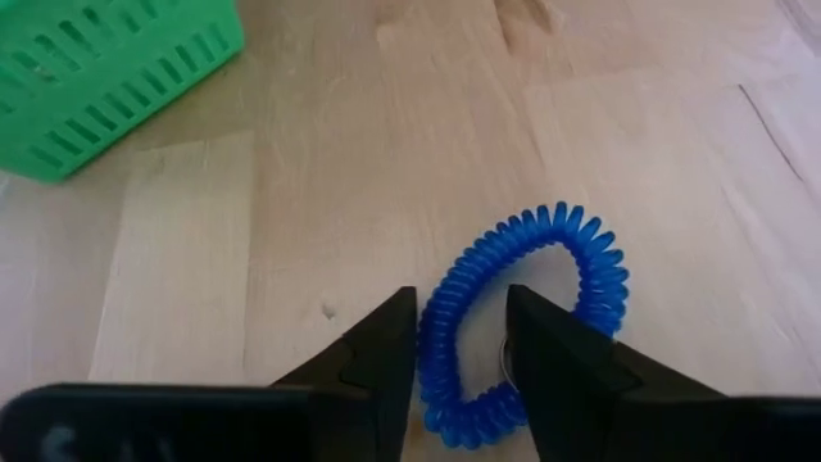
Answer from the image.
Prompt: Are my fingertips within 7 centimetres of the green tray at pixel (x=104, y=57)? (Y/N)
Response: N.

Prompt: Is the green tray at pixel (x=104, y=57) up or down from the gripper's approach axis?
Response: Up.

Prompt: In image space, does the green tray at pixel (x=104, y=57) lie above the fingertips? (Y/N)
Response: Y.

